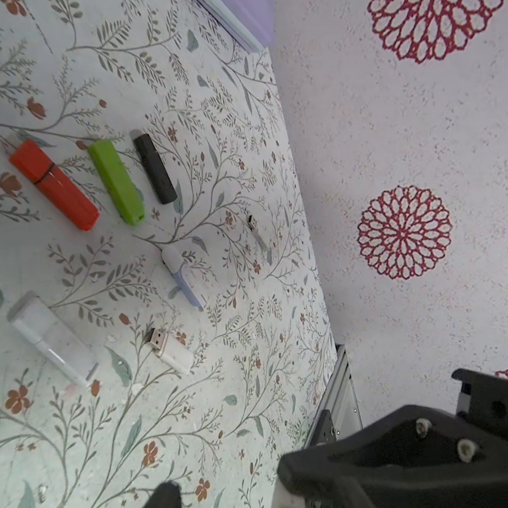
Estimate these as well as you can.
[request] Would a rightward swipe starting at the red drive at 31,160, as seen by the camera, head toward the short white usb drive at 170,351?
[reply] Yes.
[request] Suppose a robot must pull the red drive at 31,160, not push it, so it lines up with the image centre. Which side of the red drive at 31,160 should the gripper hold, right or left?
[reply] Right.
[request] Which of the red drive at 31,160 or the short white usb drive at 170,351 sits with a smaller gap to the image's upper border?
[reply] The red drive.
